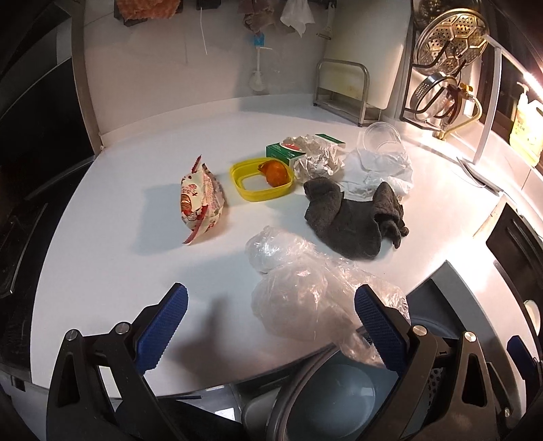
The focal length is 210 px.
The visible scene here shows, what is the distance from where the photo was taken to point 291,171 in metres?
0.240

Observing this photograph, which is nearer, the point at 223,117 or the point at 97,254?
the point at 97,254

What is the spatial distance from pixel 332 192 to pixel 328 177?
3.4 centimetres

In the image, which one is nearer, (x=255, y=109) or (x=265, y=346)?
(x=265, y=346)

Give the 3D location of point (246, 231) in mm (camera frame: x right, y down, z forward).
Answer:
(-24, 4, 200)

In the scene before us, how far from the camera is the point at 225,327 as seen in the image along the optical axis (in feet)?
0.439

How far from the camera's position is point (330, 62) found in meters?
0.440

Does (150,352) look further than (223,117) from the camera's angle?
No

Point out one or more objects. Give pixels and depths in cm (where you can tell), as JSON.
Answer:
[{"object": "cutting-board stand", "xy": [362, 115], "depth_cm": 42.8}, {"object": "green box", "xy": [283, 153], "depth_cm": 26.2}, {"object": "yellow lid ring", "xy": [246, 193]}, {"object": "clear cup", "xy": [382, 137]}, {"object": "crumpled clear plastic bag", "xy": [305, 292]}, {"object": "dark grey cloth", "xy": [353, 221], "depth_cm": 18.7}]

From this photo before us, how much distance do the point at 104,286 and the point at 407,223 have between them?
334mm

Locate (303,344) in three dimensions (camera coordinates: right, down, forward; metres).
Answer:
(0.022, 0.081, 0.126)

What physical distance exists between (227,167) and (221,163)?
1.9cm

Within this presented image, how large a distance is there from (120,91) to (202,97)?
0.778ft

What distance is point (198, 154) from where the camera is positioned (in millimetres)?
324

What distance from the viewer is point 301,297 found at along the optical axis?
4.99 inches

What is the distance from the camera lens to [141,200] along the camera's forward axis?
0.771ft

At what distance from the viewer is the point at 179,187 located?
0.831 ft

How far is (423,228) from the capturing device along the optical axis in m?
0.205
